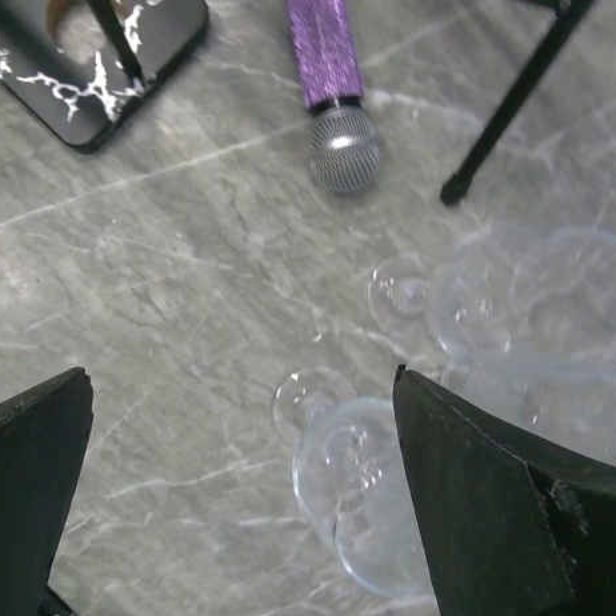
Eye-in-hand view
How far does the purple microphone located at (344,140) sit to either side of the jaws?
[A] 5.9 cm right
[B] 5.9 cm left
A
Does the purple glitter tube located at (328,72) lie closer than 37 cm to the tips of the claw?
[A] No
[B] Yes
B
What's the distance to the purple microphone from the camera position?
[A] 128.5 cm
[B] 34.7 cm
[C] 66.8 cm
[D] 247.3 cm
B
